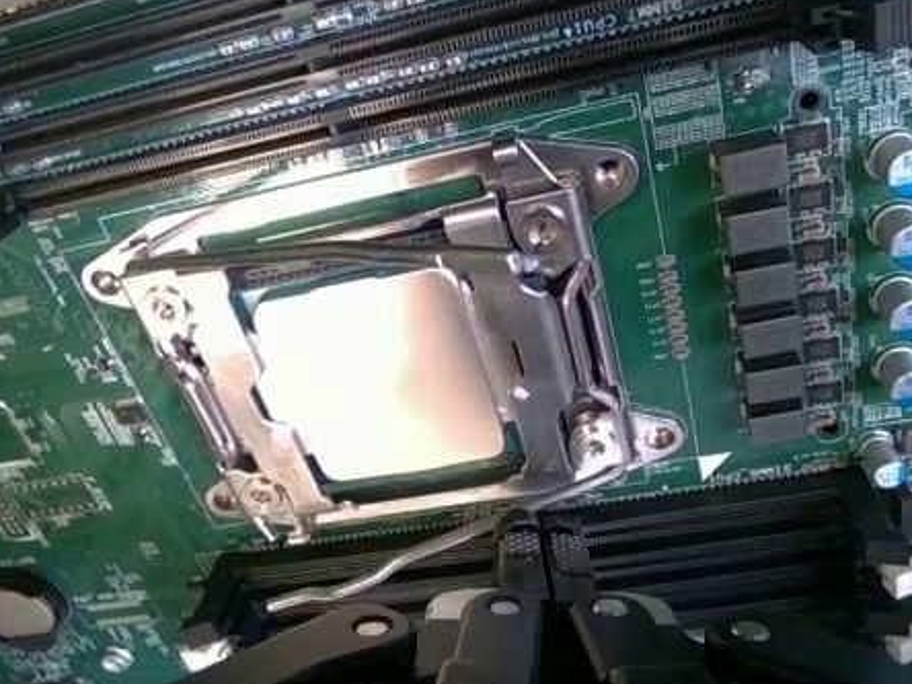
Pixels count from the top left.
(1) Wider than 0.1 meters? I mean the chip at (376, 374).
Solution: No.
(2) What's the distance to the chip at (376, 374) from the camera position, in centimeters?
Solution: 14.8
